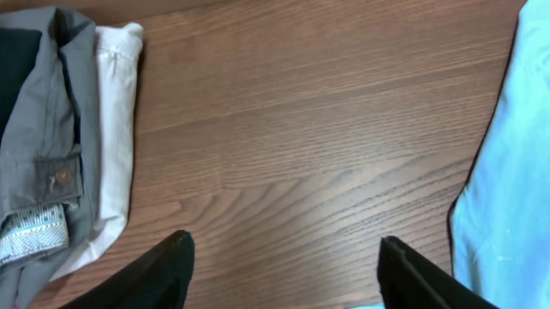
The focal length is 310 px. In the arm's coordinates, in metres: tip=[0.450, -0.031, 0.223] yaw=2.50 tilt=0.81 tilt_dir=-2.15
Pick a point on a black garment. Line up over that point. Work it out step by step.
Black garment: pixel (10, 45)
Where the gripper would land: (299, 249)
Gap right in the image: about -0.241 m
Gap up in the image: about 0.158 m
Image right, in the arm's axes = (cos(yaw), sin(yaw)) = (cos(2.50), sin(2.50)) = (-0.801, 0.598)
Image up, in the arm's axes = (-sin(yaw), cos(yaw)) = (-0.598, -0.801)
Move = gap right * image right + gap up * image up = -0.241 * (-0.801, 0.598) + 0.158 * (-0.598, -0.801) = (0.099, -0.271) m
Goal = tip + move = (0.450, -0.031) + (0.099, -0.271) = (0.549, -0.302) m
Length of the move = sqrt(0.099^2 + (-0.271)^2) = 0.289 m
Already lined up (within 0.02 m)? 0.289 >= 0.02, so no
